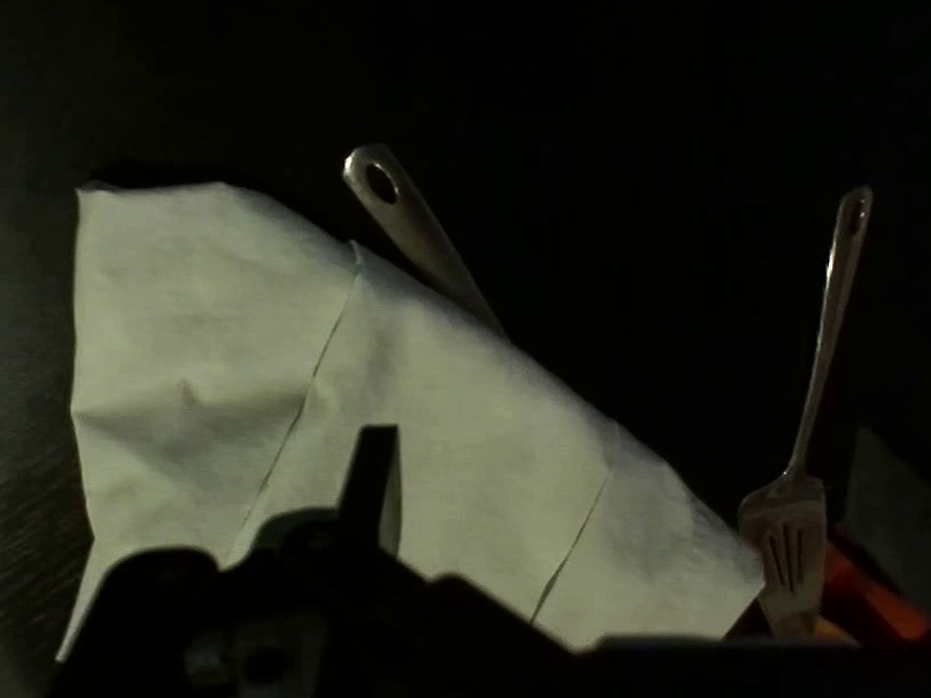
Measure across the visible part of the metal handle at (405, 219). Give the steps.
Real size ≈ 8.5 cm
Endpoints: (355, 148), (476, 318)
Size in the image = sqrt((476 - 355)^2 + (318 - 148)^2) = 209 px
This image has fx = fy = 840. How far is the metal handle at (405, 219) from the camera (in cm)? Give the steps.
Depth = focal length * real size / size in the image = 840 * 8.5 / 209 = 34.2 cm
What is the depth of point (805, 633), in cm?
47.8
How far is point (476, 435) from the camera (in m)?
0.36
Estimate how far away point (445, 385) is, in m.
0.34
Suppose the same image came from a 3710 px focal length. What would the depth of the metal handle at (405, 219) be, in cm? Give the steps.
Depth = focal length * real size / size in the image = 3710 * 8.5 / 209 = 150.9 cm
